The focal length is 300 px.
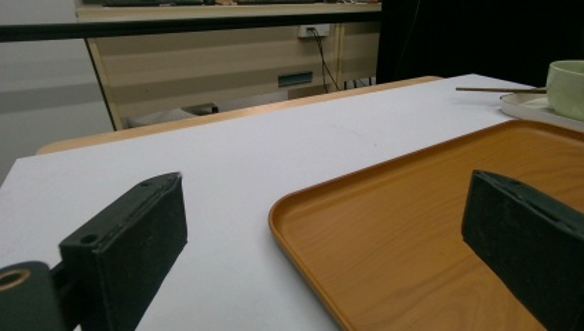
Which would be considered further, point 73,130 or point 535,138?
point 73,130

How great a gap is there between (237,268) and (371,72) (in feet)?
5.79

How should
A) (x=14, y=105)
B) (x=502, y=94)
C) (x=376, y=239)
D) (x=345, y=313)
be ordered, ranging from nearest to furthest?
(x=345, y=313)
(x=376, y=239)
(x=502, y=94)
(x=14, y=105)

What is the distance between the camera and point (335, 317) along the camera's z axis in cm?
15.1

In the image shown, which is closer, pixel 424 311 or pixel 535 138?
pixel 424 311

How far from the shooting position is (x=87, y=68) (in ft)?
3.64

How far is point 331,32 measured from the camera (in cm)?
153.2

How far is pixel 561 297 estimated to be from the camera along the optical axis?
65 mm

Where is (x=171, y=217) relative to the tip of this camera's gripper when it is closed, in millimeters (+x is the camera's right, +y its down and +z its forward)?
(-44, 7, -28)

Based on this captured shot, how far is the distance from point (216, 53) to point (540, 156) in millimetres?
1291

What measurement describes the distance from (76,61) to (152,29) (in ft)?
1.30

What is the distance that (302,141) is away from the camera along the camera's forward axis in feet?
1.18

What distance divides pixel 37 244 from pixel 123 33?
876mm

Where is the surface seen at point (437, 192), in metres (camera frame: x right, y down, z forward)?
(0.125, 0.023, 0.257)

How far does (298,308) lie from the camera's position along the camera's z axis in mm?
166

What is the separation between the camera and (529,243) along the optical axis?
7.1 centimetres

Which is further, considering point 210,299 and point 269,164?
point 269,164

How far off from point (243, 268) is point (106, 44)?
127.4 centimetres

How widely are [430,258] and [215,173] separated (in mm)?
201

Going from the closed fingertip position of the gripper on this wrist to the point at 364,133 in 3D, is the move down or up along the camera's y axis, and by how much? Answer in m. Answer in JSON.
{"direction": "up", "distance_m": 0.048}

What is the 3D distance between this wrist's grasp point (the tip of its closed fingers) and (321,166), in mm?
193

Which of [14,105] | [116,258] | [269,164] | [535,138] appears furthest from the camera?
[14,105]

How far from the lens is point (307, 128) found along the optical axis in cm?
39.0

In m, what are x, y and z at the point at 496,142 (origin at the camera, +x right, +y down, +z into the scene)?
(0.234, -0.026, 0.340)

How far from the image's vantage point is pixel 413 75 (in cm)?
142.4

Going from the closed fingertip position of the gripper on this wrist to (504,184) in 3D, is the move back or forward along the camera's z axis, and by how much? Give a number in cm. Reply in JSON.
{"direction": "back", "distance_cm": 3.2}

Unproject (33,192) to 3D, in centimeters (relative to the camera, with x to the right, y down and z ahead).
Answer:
(-23.4, 2.4, 26.8)
